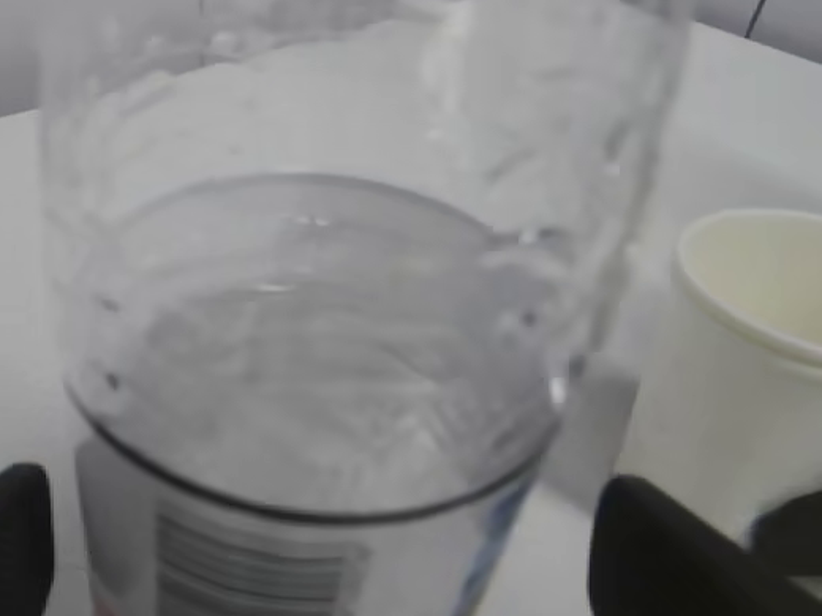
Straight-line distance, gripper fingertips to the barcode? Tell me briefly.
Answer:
About 38 millimetres straight-line.
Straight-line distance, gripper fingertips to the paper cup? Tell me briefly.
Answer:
About 118 millimetres straight-line.
